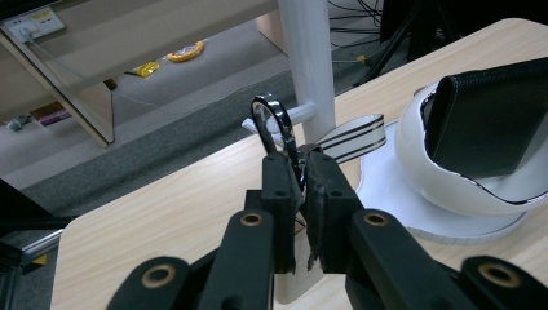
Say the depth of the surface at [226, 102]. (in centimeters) Roughly 165.6 cm
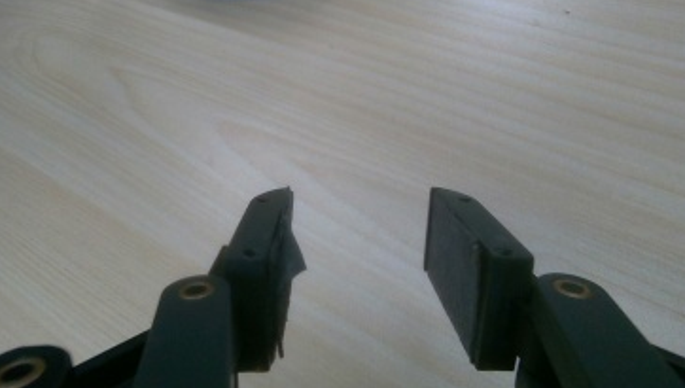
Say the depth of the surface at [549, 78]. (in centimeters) Roughly 18.1 cm
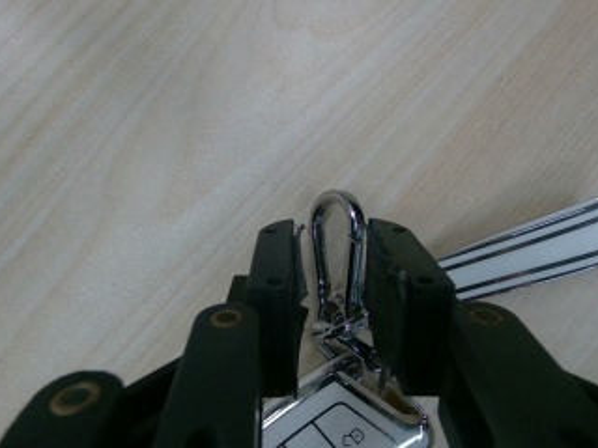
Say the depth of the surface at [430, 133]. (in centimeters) Roughly 13.1 cm
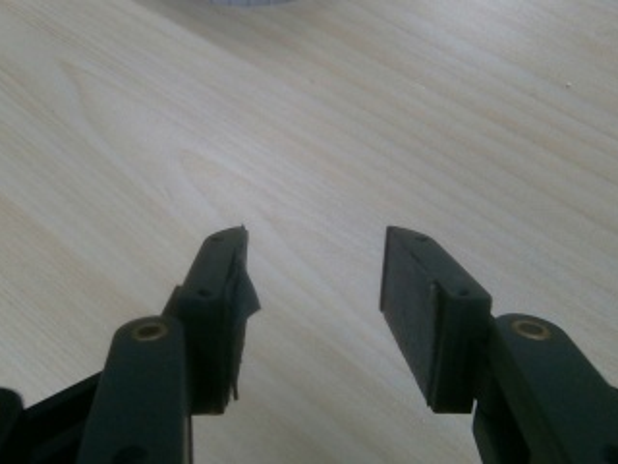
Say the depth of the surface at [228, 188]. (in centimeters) Roughly 18.3 cm
